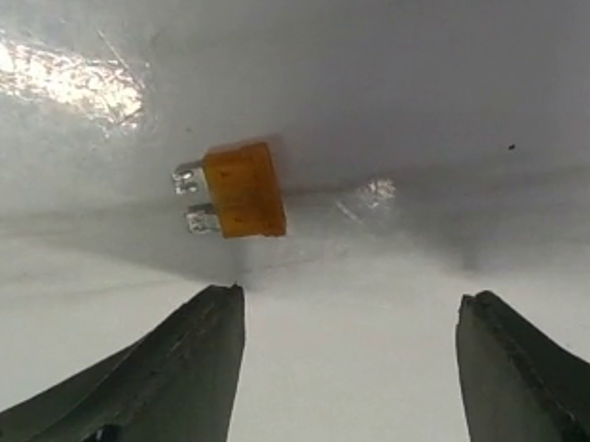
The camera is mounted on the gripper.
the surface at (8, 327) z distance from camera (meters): 0.163
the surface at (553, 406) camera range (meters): 0.084
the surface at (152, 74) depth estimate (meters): 0.132
